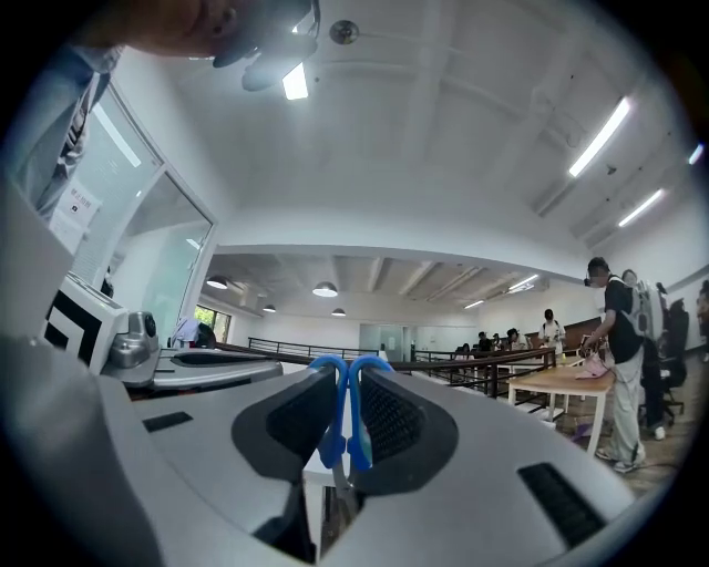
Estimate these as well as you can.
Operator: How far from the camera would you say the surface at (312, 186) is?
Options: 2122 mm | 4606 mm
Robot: 2122 mm
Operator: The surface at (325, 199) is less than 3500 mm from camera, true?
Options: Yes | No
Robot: Yes
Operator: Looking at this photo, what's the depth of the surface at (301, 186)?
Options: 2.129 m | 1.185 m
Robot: 2.129 m
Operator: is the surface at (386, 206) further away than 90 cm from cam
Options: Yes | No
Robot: Yes
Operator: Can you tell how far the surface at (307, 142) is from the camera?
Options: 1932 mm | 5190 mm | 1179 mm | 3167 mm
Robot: 1932 mm
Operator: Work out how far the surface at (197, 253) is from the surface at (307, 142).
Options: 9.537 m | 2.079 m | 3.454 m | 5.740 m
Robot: 2.079 m
